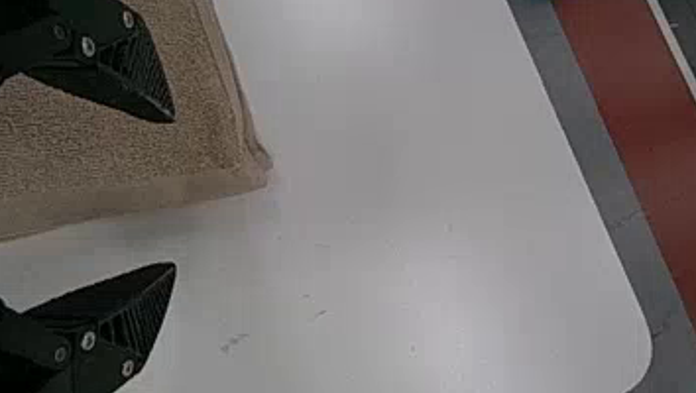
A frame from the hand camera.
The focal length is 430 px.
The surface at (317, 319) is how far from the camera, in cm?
It's 24.3 centimetres away.

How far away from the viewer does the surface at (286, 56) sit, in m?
Close to 0.285 metres.

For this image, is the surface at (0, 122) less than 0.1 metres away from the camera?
no

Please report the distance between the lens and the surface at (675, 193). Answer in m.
1.966 metres, roughly.

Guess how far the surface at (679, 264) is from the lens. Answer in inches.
Looks like 72.2 inches.

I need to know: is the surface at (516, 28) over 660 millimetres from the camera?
no

